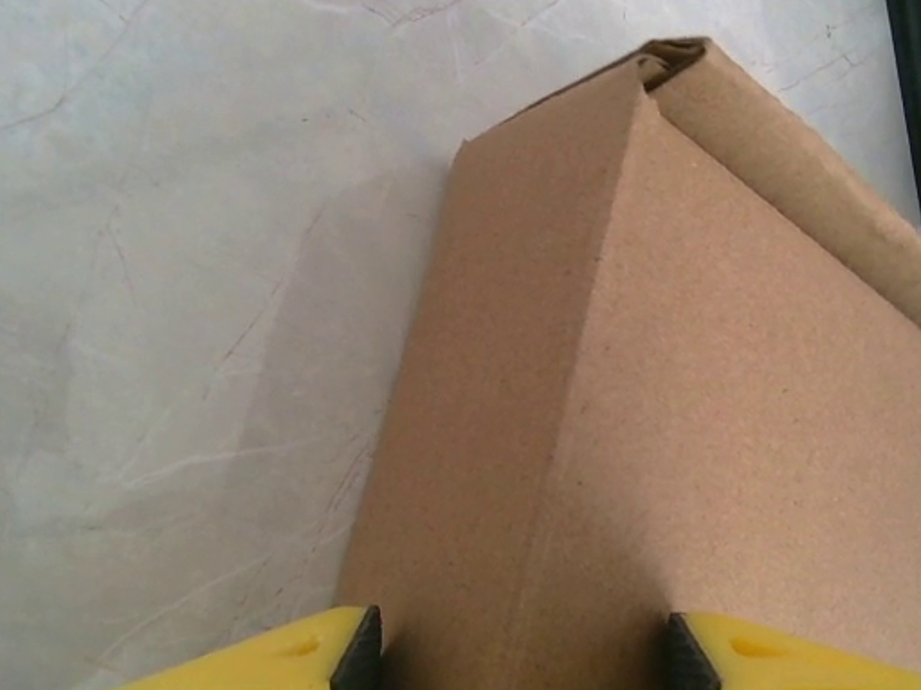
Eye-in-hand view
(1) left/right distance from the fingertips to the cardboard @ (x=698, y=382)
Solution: Right by 2.4 cm.
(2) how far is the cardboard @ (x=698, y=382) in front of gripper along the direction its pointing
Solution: 1.8 cm.
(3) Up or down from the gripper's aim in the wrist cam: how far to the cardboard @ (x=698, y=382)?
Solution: Up by 3.0 cm.
